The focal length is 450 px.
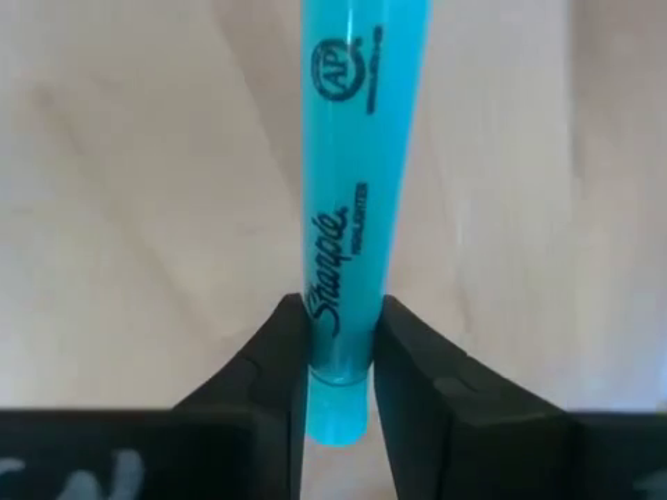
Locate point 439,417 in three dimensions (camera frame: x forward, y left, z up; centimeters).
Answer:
(6.6, -1.5, -2.4)

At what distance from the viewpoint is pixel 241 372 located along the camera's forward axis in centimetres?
6.9

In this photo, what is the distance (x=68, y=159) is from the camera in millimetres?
117

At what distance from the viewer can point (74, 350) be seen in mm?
145

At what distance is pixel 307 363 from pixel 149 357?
0.084 metres

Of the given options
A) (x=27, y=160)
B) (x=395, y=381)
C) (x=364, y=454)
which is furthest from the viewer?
(x=364, y=454)

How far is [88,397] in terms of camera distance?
6.09 inches

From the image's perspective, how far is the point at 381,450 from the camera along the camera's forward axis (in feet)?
0.686

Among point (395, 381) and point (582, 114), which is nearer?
point (395, 381)

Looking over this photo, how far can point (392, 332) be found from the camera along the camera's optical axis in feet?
0.289

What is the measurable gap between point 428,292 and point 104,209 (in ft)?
0.374

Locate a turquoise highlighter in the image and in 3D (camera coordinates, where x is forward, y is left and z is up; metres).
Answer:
[345,209], at (0.075, -0.002, 0.007)

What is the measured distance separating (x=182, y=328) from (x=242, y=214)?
0.047m

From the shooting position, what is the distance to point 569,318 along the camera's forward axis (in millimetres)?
198

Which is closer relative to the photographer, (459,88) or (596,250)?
(459,88)

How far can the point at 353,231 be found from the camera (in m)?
0.078

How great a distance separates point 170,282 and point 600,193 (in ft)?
0.504

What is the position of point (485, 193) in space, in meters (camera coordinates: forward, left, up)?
(0.157, -0.051, 0.019)
